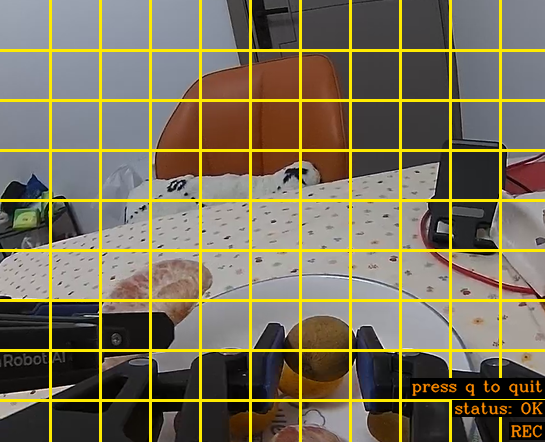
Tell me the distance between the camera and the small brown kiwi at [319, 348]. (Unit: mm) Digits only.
122
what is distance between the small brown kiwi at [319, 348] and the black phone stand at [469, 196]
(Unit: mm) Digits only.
289
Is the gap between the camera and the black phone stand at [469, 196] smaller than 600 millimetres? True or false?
True
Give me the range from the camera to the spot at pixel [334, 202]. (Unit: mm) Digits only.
489
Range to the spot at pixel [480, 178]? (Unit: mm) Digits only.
351
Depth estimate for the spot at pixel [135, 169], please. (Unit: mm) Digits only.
1820
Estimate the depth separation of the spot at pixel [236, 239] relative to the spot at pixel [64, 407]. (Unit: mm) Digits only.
392
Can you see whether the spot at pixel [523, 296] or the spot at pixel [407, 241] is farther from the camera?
spot at pixel [407, 241]
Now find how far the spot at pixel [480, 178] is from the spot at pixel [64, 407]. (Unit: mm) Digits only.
374
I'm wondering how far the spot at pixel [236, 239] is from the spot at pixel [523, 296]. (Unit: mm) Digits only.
301
